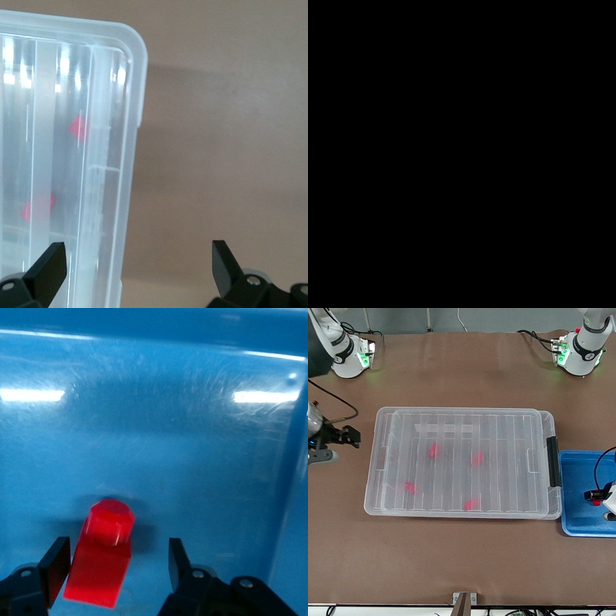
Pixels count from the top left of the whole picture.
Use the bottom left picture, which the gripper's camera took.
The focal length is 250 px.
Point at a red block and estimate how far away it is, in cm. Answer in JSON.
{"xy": [101, 557], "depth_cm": 13.1}
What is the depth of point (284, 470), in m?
0.161
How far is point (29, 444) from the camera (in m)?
0.148
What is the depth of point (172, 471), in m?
0.157
